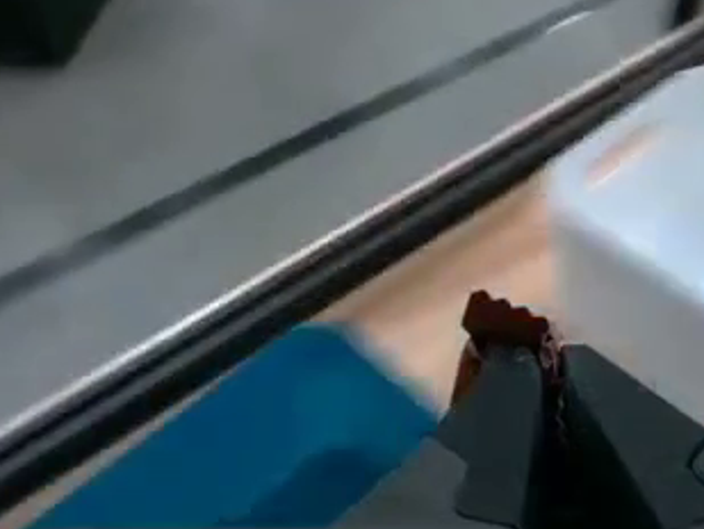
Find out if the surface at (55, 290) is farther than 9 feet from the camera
No.
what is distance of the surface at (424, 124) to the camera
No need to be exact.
6 feet.
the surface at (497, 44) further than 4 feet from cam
Yes.
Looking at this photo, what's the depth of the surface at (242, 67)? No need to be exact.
7 feet.
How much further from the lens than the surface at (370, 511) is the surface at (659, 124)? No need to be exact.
1 foot.
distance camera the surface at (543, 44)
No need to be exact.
7 feet.
